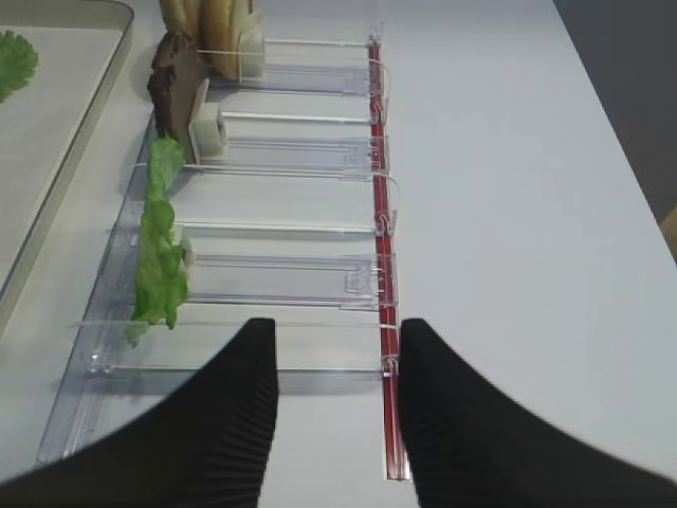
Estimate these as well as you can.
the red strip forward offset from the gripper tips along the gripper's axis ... 10.8 cm
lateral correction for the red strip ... 3.0 cm to the right
